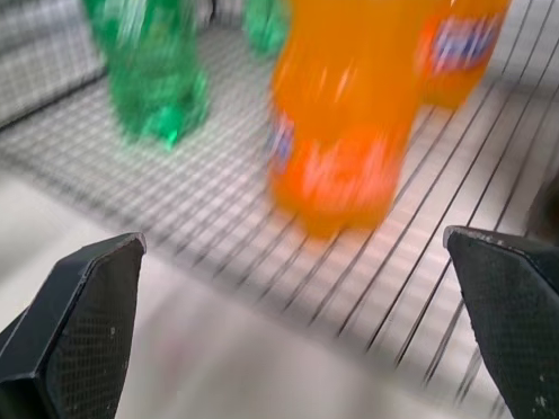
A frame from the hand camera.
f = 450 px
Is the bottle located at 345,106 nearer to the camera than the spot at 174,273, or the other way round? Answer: bottle located at 345,106
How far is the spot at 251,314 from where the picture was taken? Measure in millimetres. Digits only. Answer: 195
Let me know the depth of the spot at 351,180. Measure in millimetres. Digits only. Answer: 206
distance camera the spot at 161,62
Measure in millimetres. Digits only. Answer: 252
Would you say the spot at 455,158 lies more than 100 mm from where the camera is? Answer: Yep.
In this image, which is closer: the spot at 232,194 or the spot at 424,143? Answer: spot at 232,194
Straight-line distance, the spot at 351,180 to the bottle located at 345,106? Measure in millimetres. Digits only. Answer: 39
